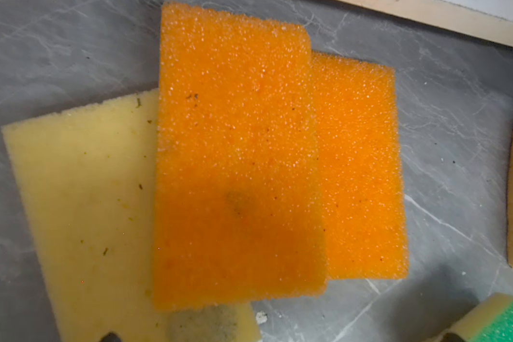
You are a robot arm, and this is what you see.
<question>How far should the jaws open to grab the orange-topped rectangular foam sponge at (240, 245) (cm)?</question>
<answer>6.5 centimetres.</answer>
<question>Please, the length of the orange-topped rectangular foam sponge at (240, 245) (cm)?</question>
<answer>11.3 centimetres.</answer>
<question>The orange-topped rectangular foam sponge at (240, 245) and the pale yellow sponge at (82, 154): distance (cm)?</question>
<answer>7.3 centimetres.</answer>
